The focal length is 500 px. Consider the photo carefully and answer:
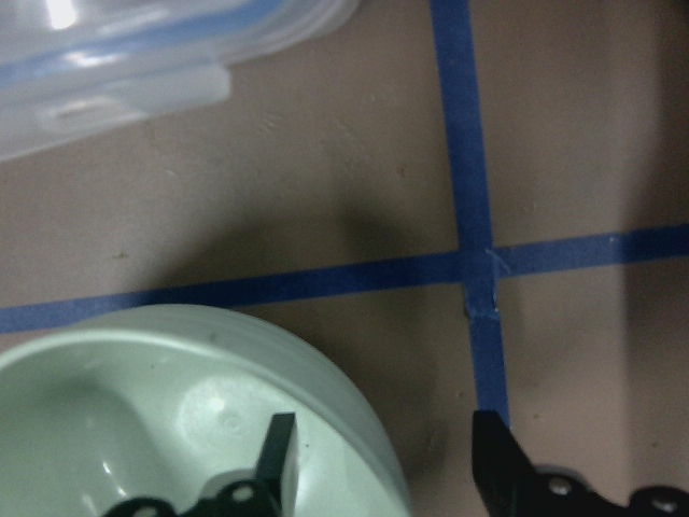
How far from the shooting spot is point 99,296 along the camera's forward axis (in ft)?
0.57

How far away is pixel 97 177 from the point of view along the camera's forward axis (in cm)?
16.1

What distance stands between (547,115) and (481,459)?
0.326ft

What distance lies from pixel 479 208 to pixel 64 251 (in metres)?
0.14

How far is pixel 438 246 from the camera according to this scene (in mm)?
153

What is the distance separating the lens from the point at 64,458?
16.6 centimetres

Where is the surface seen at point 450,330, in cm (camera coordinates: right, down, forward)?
(3.4, 2.3, 16.1)

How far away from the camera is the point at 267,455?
12.9cm

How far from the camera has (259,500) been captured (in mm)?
109

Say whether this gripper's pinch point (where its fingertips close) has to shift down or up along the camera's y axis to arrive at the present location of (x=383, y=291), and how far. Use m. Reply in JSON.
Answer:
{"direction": "up", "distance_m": 0.048}

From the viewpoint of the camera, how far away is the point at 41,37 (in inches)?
5.78

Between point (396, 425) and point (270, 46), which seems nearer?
point (270, 46)

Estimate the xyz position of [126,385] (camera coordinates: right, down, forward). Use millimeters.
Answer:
(-75, 42, 170)

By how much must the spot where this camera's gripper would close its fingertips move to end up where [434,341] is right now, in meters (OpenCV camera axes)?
(0.017, -0.031, 0.003)

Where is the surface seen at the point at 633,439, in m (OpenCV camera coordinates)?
(0.096, 0.060, 0.165)

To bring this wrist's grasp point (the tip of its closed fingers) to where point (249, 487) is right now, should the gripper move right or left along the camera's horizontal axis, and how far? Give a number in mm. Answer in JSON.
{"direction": "left", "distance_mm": 34}

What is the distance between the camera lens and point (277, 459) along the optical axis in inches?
5.01

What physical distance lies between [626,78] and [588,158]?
2.2 cm

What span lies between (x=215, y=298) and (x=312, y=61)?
0.270ft

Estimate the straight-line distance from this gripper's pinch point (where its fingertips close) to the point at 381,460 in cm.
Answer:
5.0

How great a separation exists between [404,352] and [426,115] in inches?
2.98

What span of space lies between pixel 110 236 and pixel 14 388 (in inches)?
2.15

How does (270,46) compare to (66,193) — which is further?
(66,193)

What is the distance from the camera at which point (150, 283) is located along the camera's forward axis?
6.74 inches
